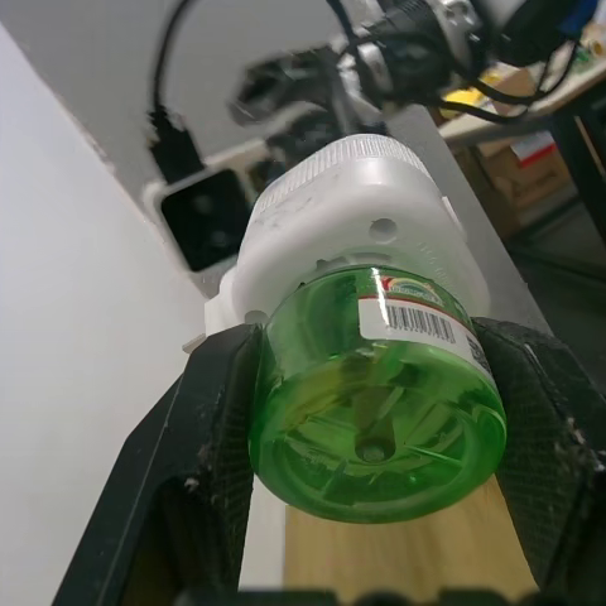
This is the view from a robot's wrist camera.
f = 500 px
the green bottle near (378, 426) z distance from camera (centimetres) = 8.0
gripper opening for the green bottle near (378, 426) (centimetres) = 3.8
